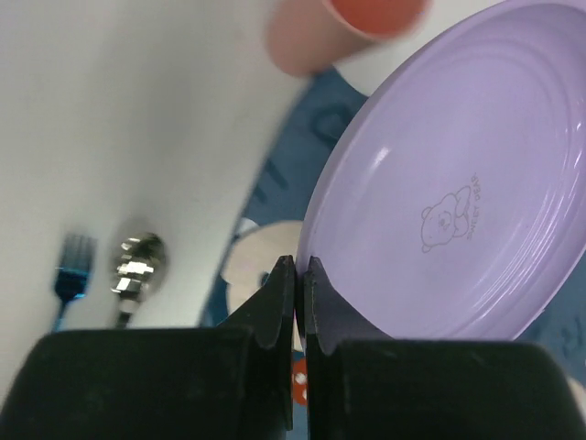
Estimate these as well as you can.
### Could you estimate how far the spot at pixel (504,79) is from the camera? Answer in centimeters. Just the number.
15.6

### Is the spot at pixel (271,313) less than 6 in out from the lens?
Yes

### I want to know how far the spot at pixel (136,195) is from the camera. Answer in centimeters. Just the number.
28.6

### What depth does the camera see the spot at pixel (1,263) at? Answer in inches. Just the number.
10.1

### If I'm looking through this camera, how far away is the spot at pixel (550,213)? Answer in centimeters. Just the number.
21.4

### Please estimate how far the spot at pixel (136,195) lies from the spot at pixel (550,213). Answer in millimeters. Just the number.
291

